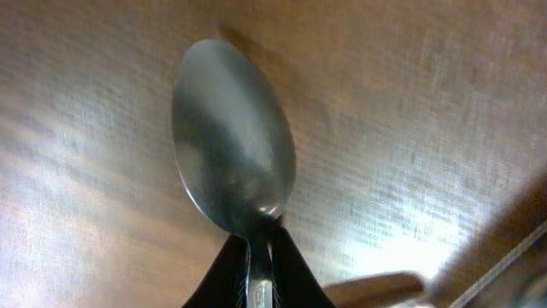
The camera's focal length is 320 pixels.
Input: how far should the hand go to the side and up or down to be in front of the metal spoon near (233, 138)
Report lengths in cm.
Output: 0.6 to the left / 3.6 up
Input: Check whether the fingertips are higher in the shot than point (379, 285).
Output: yes
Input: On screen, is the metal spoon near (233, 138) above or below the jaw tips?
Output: above
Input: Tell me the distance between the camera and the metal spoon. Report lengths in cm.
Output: 8.1
